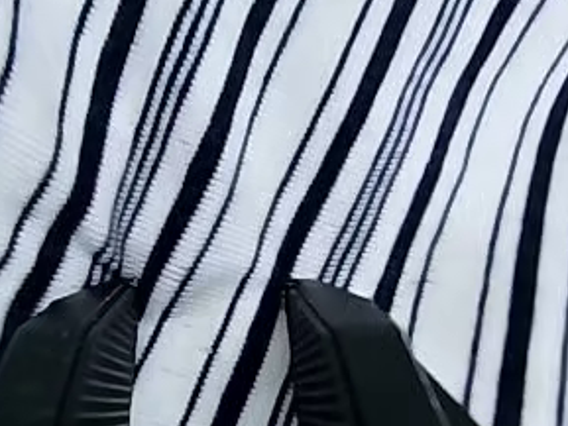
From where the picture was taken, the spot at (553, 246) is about 13.7 cm away.
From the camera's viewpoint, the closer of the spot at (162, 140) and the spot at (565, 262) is the spot at (162, 140).
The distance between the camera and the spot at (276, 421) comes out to 10.2 cm.
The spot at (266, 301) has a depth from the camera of 10.3 cm.
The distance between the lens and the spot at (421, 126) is 12.0 cm.
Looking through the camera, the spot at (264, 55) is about 10.7 cm away.
